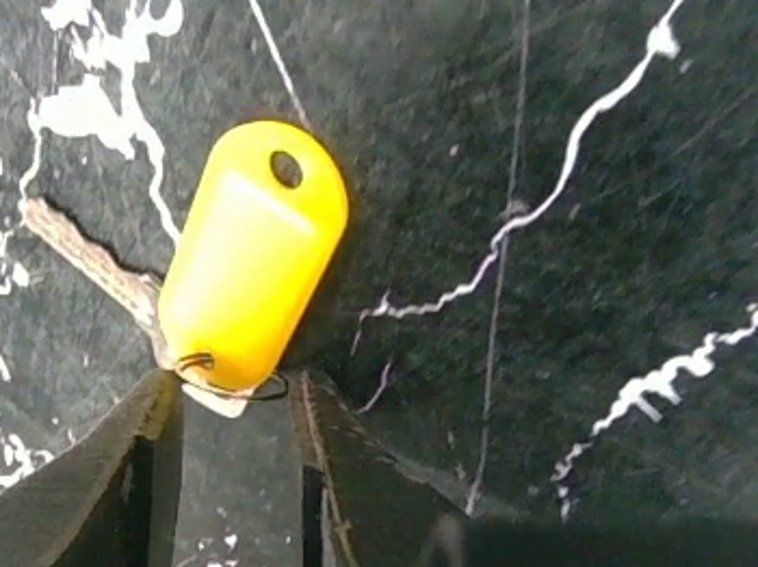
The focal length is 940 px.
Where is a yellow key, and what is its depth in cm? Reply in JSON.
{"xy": [269, 213], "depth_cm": 12.8}
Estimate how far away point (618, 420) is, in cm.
12.3
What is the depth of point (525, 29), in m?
0.103
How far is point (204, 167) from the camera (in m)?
0.139
